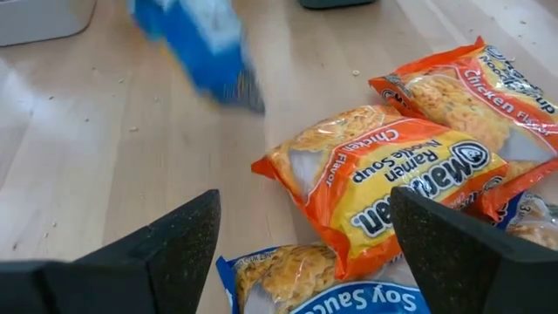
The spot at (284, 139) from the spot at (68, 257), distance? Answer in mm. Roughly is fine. about 184mm
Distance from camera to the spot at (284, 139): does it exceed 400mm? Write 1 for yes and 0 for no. 0
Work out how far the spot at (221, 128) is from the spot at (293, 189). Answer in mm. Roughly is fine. about 112mm
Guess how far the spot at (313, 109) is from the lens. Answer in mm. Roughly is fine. about 268mm
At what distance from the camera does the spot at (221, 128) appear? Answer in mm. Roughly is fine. about 261mm
